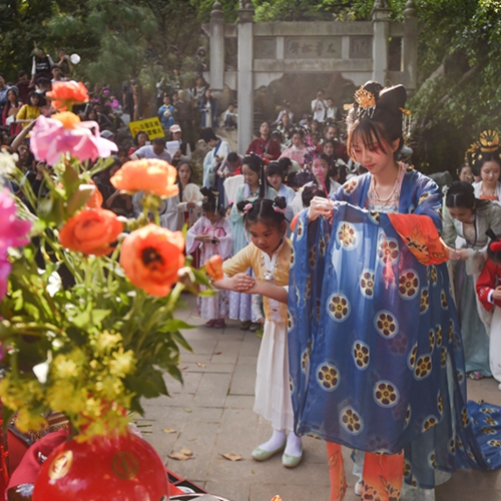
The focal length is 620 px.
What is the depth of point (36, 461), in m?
1.431
